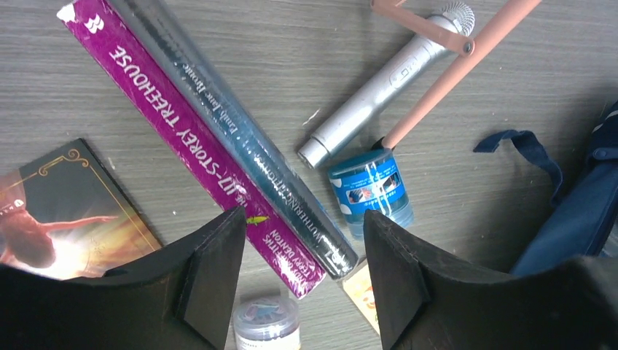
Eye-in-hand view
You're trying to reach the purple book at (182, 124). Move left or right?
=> left
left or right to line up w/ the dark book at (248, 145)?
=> left
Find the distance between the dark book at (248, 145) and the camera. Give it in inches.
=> approximately 6.2 in
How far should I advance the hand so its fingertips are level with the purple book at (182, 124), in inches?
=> approximately 1.8 in
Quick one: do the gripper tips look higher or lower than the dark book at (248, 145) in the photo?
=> lower
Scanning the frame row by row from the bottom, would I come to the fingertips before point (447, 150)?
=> yes
